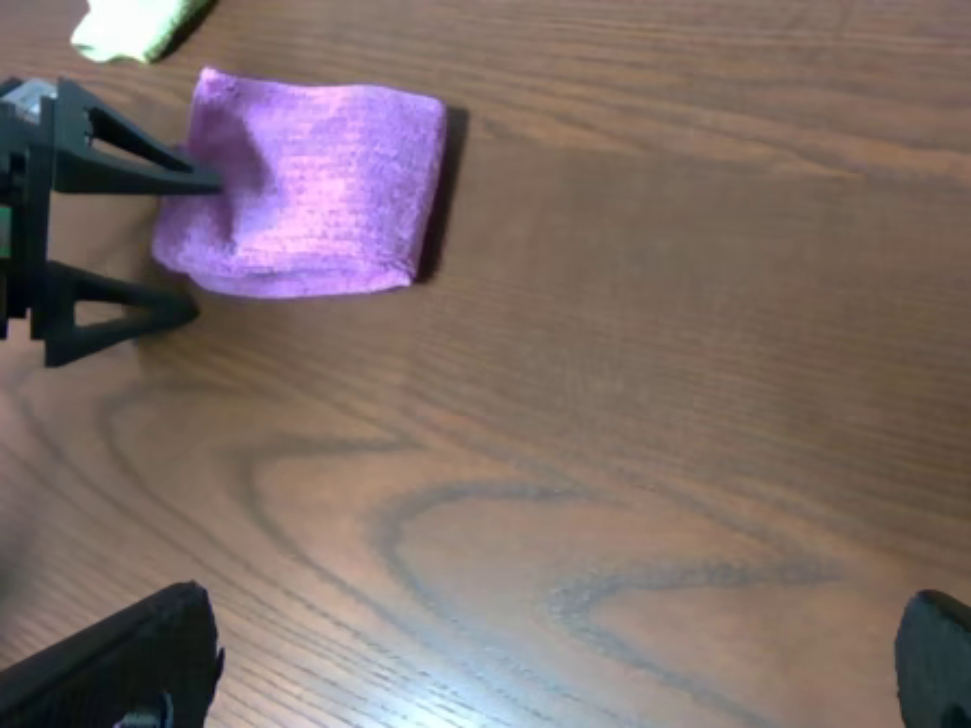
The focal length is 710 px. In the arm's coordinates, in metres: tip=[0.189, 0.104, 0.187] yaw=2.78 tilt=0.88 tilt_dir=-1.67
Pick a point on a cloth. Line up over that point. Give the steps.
Cloth: pixel (326, 152)
Spot straight below the gripper: (703, 675)
Error right in the image ≈ -0.172 m
Error up in the image ≈ 0.258 m
Image right, in the arm's axes = (cos(yaw), sin(yaw)) = (cos(2.78), sin(2.78)) = (-0.935, 0.354)
Image up, in the arm's axes = (-sin(yaw), cos(yaw)) = (-0.354, -0.935)
Move = error right × image right + error up × image up = -0.172 × (-0.935, 0.354) + 0.258 × (-0.354, -0.935) = (0.069, -0.302) m
Target = tip + move = (0.189, 0.104) + (0.069, -0.302) = (0.258, -0.198) m
Distance to move = √(0.069² + (-0.302)²) = 0.310 m
Already lined up (within 0.02 m)? 0.310 ≥ 0.02, so no
